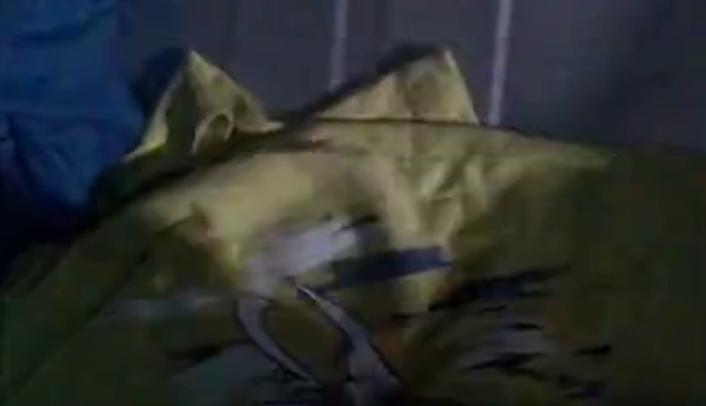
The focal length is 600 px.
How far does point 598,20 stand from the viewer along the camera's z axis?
27.3 centimetres

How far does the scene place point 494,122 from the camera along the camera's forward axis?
0.899 feet

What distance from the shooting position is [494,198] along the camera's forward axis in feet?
0.86

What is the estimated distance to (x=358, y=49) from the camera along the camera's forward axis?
28.4cm

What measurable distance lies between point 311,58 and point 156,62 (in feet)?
0.25

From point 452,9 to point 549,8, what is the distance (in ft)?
0.14

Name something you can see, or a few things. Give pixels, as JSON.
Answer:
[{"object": "yellow-green printed garment", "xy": [489, 285]}]

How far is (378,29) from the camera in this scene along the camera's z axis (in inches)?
11.20

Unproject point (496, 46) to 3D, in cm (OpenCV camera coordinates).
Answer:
(6.5, -7.1, 27.7)

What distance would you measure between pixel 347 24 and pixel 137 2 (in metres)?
0.11

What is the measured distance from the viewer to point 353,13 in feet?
0.94

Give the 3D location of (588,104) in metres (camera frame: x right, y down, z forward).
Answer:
(0.104, -0.044, 0.270)

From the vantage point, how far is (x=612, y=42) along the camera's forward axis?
272 millimetres

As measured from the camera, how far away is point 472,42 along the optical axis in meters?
0.28
